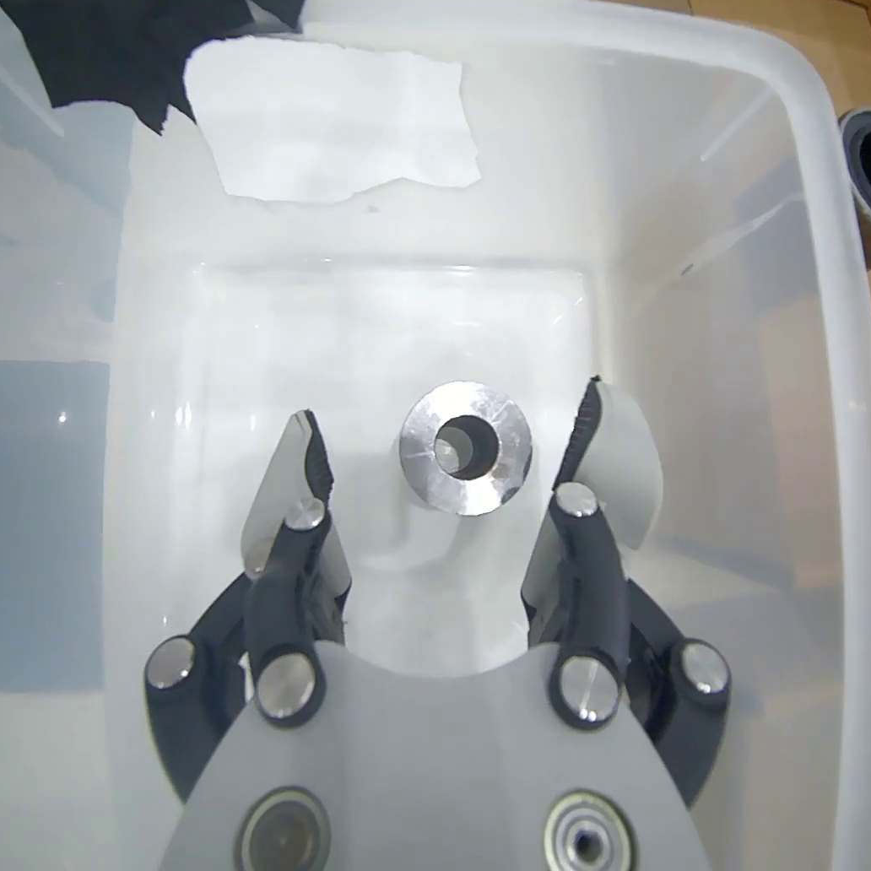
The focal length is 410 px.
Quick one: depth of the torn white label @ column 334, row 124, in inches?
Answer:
4.1 inches
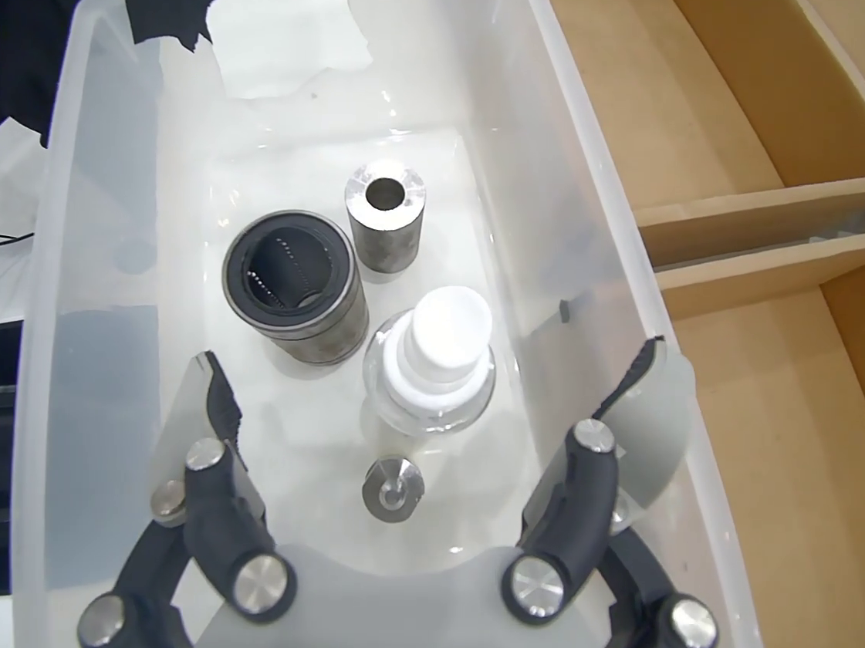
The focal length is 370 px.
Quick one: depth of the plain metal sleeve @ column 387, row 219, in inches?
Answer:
6.6 inches
